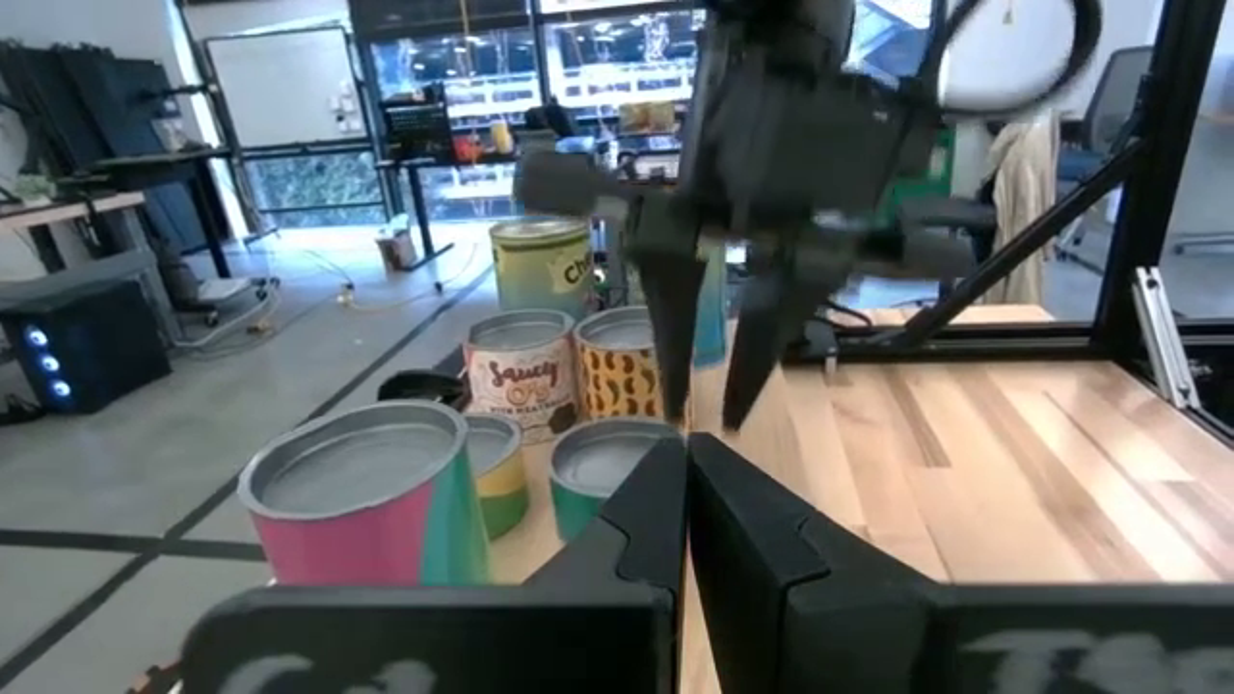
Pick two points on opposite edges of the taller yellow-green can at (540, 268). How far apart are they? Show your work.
True span ≈ 6.0 cm
Endpoints: (496, 268), (590, 268)
Span in the image = 590 − 496 = 94 px
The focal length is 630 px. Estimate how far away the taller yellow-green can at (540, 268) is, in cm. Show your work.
Distance from the camera = focal length × true span / span in the image = 630 × 6.0 / 94 = 40.2 cm
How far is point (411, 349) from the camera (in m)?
3.128
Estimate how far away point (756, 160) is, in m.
0.218
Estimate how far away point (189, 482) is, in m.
2.154
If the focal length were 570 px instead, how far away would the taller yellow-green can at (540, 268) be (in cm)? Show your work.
Distance from the camera = focal length × true span / span in the image = 570 × 6.0 / 94 = 36.4 cm
